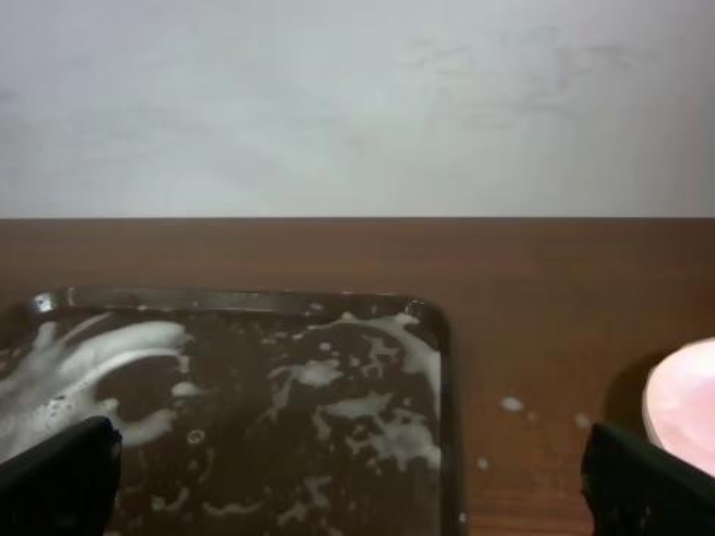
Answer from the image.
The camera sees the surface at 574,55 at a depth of 51.5cm.
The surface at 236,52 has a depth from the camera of 55.1cm.
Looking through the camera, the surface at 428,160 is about 58.7cm away.
